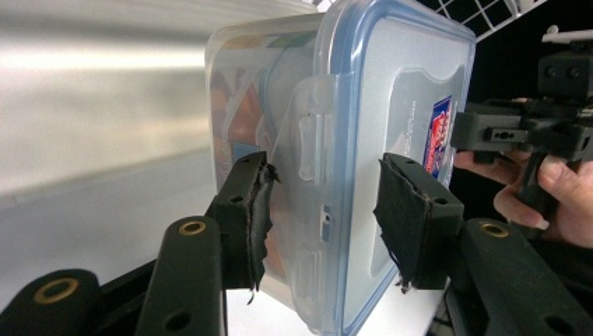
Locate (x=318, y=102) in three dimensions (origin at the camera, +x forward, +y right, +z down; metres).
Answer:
(0.085, 0.006, -0.018)

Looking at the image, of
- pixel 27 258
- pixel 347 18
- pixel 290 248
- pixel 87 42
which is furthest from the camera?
pixel 87 42

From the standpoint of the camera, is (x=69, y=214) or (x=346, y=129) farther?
(x=69, y=214)

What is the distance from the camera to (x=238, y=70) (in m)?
0.115

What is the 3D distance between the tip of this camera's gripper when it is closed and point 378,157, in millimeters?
24

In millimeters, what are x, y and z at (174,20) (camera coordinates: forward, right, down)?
(224, -91, -110)

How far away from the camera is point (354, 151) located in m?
0.090

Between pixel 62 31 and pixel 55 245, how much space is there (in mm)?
116

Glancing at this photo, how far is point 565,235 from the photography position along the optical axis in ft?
0.830

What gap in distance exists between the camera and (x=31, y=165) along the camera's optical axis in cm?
13.7

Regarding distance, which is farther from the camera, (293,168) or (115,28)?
(115,28)

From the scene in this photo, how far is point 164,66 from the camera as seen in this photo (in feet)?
0.670

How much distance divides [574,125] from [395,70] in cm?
15.1

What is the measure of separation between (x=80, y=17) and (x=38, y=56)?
3.8 cm

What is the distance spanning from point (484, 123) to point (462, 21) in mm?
170

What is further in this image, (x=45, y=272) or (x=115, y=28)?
(x=115, y=28)

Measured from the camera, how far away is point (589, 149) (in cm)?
19.2

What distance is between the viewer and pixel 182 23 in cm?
22.9

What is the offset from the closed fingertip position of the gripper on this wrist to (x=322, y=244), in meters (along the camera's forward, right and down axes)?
(-0.018, -0.001, 0.016)

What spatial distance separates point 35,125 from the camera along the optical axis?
0.470 ft

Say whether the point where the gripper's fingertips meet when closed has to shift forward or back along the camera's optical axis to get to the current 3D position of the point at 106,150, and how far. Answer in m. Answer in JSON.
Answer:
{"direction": "forward", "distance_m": 0.048}

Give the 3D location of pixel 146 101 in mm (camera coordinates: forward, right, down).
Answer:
(186, -93, -41)

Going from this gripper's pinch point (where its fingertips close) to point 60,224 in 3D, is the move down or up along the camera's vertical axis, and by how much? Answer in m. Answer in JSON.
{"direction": "down", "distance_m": 0.020}

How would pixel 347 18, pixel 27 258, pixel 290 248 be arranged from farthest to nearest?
pixel 27 258 > pixel 290 248 > pixel 347 18

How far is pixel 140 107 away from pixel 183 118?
2.7cm

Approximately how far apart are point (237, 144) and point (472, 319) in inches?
3.85

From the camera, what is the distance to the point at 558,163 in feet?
0.686
